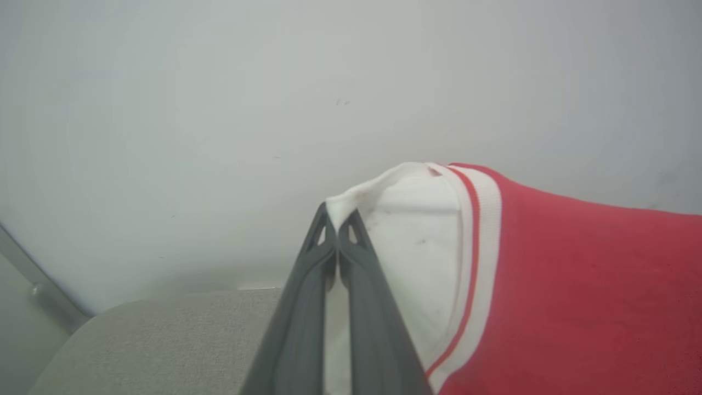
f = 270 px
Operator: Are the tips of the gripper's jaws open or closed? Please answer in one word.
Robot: Closed
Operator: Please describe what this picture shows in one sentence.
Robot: The picture shows a dark two-jawed gripper pinching the white edge of a red and white fabric item in front of a plain pale wall.
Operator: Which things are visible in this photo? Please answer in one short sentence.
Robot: A red and white piece of fabric, a dark gripper, a grey rounded surface and a pale wall are visible.
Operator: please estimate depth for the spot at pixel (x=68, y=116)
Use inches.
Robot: 15.8 inches.
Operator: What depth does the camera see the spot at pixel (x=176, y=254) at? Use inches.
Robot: 22.3 inches.
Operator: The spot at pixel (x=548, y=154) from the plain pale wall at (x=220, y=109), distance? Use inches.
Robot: 21.7 inches.
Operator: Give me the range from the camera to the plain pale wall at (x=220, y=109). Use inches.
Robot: 16.0 inches.
